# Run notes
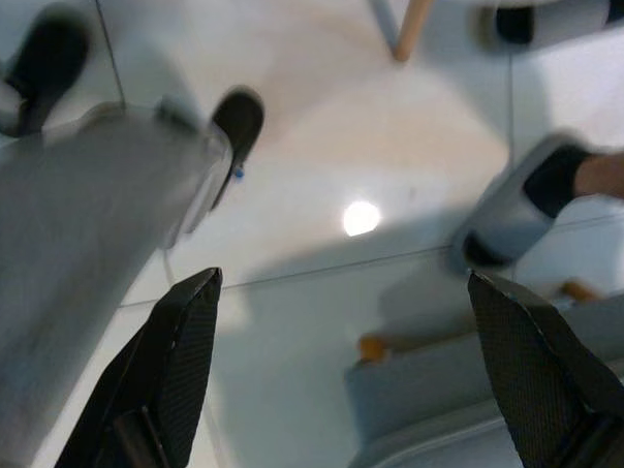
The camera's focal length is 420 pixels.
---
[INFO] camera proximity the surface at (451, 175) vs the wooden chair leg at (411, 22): the wooden chair leg at (411, 22)
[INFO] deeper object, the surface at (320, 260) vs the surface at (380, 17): the surface at (320, 260)
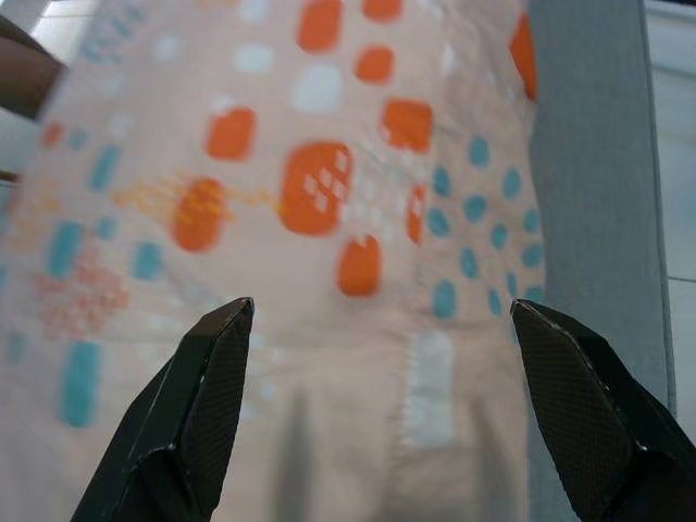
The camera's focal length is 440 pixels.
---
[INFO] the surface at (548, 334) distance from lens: 9.8 cm
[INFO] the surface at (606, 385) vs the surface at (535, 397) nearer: the surface at (606, 385)
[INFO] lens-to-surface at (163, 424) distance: 7.0 cm
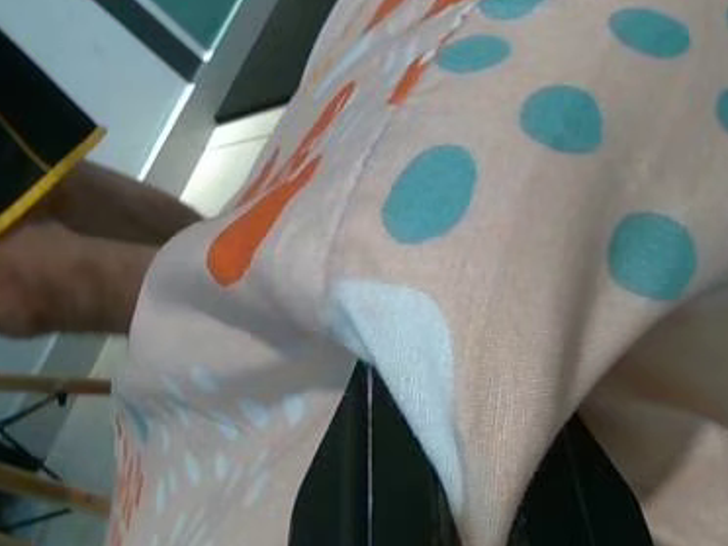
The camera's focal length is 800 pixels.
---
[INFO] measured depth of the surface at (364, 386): 8.1 cm
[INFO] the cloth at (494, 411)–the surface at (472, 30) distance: 7.3 cm
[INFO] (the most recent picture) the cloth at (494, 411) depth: 7.5 cm
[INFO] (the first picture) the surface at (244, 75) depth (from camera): 55.0 cm
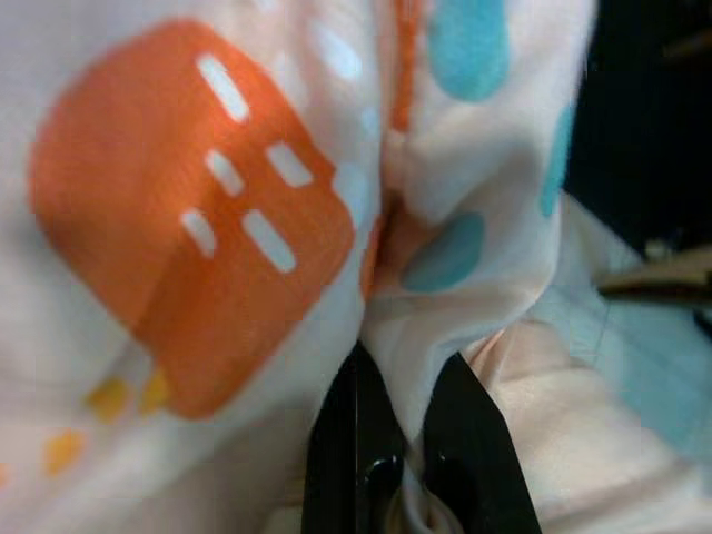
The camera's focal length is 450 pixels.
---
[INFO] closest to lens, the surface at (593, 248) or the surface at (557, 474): the surface at (557, 474)
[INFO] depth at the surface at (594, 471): 9.6 cm
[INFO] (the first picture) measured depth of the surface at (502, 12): 53.0 cm
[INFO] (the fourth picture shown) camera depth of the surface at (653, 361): 88.1 cm
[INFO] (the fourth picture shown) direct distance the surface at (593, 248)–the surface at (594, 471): 99.2 cm
